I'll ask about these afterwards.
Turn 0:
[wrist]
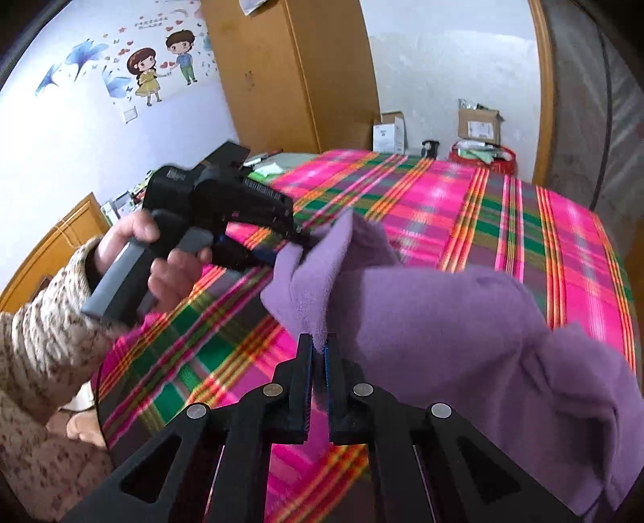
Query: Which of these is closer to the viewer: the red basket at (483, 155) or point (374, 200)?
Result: point (374, 200)
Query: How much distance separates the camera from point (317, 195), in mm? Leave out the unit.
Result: 434
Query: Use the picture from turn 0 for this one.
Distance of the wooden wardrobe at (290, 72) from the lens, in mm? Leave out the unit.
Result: 841
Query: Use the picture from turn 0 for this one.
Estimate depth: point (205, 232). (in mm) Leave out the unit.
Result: 199
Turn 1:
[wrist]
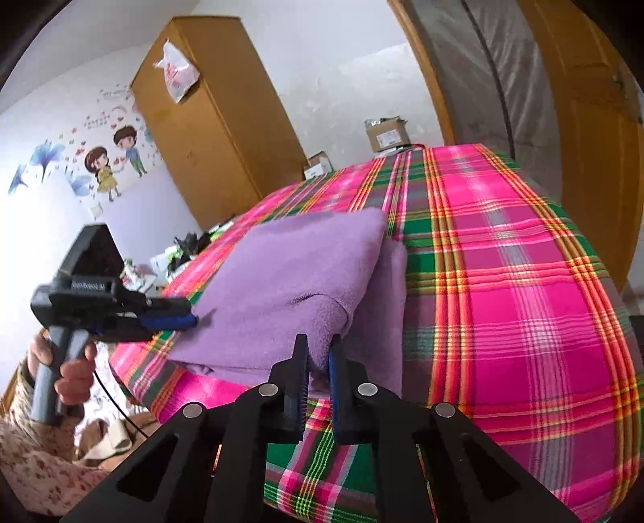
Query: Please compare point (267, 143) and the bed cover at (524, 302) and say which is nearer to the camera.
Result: bed cover at (524, 302)
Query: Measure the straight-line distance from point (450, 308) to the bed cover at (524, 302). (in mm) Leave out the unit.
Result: 67
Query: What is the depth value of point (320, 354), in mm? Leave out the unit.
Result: 118
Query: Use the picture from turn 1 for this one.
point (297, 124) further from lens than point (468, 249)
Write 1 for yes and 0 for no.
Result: 1
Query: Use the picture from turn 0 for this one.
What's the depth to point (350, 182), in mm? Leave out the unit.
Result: 452
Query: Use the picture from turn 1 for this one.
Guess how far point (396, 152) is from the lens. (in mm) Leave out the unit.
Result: 1181
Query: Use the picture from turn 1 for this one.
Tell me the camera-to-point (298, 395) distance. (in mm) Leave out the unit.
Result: 80
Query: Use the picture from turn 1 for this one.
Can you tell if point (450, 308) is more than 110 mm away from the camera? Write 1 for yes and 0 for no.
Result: 1
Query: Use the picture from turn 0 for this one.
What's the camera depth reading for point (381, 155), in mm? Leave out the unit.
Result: 547
